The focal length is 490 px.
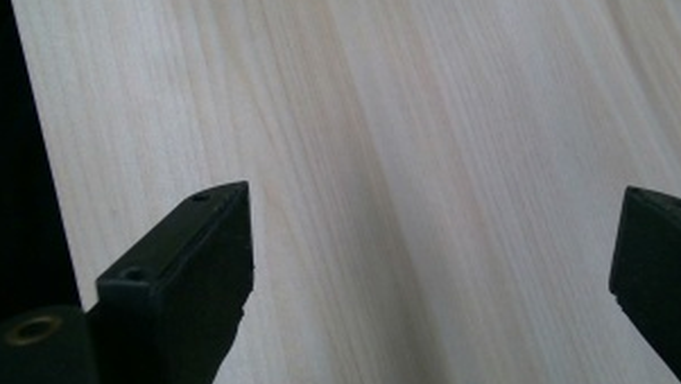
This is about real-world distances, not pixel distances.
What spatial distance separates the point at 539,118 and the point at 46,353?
154mm

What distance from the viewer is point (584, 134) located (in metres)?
0.164

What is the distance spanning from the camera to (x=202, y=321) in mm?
78

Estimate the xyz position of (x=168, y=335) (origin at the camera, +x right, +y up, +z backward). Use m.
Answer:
(-0.023, -0.019, -0.068)

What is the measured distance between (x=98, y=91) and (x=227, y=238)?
11.7 cm

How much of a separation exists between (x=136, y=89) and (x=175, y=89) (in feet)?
0.043

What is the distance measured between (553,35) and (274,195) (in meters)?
0.114

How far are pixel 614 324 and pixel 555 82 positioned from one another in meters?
0.085

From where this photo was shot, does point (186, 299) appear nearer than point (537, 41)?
Yes

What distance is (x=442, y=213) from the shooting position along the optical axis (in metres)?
0.164

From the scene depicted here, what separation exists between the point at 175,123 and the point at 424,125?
0.085 meters

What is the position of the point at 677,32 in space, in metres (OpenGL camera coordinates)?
(0.123, 0.058, -0.166)

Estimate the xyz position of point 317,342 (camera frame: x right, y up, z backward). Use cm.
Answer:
(-0.7, -4.8, -16.2)

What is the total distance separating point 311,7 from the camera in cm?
17.5

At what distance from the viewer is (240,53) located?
17.4 centimetres

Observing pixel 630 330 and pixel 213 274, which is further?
pixel 630 330

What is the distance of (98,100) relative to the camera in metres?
0.175

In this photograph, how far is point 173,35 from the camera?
17.6cm

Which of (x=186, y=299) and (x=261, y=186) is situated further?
(x=261, y=186)

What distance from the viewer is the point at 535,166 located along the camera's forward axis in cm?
16.4

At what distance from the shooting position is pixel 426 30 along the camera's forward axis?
0.563 feet
